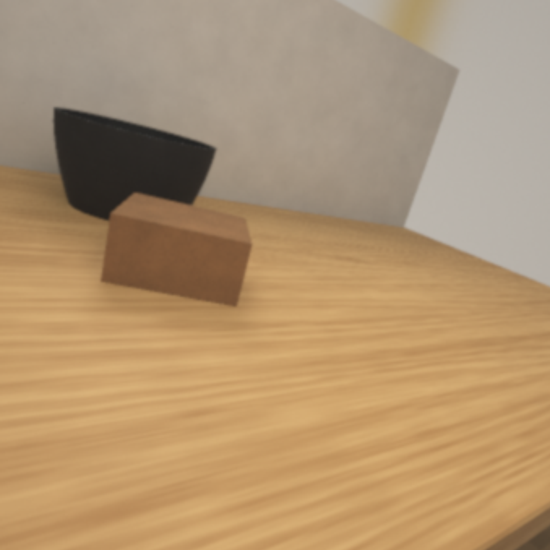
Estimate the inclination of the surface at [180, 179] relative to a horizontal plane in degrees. 78°
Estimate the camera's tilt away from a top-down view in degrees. 72°
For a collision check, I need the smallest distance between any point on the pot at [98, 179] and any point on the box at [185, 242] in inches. 3 inches
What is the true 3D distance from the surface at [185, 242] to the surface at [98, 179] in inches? 10 inches
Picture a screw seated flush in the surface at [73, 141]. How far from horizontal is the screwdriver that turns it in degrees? 10°
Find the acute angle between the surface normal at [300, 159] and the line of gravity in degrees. 90°
